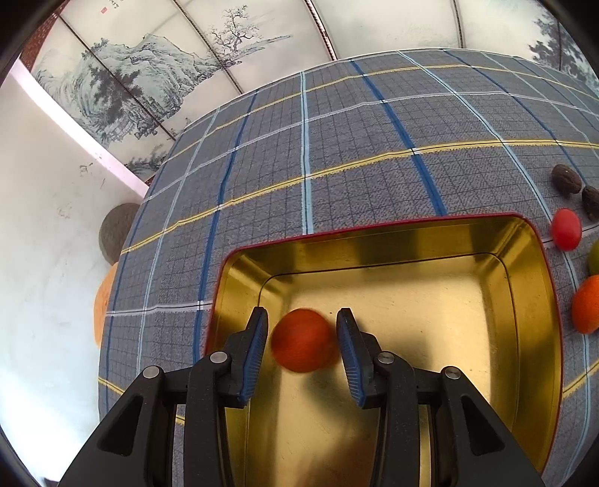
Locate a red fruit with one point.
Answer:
(566,229)

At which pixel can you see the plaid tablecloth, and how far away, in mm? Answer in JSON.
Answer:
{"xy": [337, 168], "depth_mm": 198}

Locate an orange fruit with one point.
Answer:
(586, 308)

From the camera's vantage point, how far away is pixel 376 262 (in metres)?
0.138

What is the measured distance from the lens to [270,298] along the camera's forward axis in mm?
161

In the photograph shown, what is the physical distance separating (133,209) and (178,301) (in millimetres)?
1474

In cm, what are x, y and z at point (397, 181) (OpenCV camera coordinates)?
(7.8, -5.7, 16.6)

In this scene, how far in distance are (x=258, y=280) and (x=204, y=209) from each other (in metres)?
0.148

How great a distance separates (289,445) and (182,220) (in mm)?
265

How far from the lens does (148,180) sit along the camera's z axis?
51.88 inches

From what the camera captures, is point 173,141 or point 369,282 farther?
point 173,141

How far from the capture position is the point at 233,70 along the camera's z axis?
730mm

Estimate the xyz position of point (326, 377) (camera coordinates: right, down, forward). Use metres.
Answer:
(0.016, 0.076, 0.126)

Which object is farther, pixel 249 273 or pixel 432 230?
pixel 249 273

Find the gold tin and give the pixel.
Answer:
(531, 318)

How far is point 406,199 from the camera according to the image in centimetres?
15.6

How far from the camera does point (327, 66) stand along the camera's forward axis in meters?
0.340

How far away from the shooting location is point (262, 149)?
261mm

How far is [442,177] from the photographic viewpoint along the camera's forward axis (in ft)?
0.501

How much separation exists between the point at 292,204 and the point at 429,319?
0.465 ft

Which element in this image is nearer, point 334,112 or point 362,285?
point 362,285
